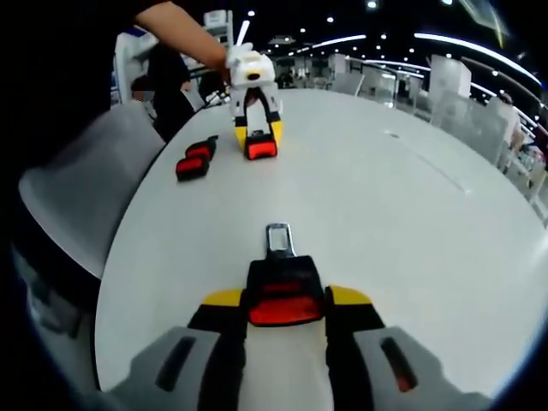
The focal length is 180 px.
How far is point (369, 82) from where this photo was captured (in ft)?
14.05

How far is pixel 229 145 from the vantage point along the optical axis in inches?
14.07

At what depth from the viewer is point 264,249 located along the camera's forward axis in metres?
0.16

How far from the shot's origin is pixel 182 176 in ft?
0.81

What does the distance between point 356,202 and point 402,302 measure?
12.5cm

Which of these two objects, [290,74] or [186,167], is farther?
[290,74]

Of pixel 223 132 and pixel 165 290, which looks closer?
pixel 165 290

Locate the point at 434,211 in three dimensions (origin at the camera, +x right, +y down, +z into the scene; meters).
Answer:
(0.211, 0.002, 0.180)

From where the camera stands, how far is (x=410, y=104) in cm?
362.5

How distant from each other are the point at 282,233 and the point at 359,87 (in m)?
1.51

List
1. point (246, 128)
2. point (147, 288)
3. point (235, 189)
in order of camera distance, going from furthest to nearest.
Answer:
point (246, 128)
point (235, 189)
point (147, 288)

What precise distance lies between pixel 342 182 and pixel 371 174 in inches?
2.37

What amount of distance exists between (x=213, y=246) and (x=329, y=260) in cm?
10.8

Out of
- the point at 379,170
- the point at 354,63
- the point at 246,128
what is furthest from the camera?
the point at 354,63

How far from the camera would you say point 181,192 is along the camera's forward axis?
238mm

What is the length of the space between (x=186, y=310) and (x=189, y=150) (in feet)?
0.87

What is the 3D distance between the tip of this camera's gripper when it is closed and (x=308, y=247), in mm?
48

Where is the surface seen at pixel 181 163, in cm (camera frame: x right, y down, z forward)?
(-15.1, -7.2, 24.4)

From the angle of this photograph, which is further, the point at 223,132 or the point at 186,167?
the point at 223,132

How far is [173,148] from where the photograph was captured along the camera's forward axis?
0.40m

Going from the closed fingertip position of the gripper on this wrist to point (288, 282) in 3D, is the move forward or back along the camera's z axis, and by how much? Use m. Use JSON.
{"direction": "back", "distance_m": 0.020}

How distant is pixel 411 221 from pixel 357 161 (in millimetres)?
143

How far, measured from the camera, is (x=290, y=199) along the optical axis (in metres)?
0.21

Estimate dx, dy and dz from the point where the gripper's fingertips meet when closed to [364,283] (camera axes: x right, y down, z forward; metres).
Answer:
(0.064, -0.001, 0.001)

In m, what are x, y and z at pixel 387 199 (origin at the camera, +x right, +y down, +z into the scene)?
(0.137, -0.013, 0.202)

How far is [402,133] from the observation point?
16.78 inches

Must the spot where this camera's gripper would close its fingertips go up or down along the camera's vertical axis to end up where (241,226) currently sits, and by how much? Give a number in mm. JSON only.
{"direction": "up", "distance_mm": 44}
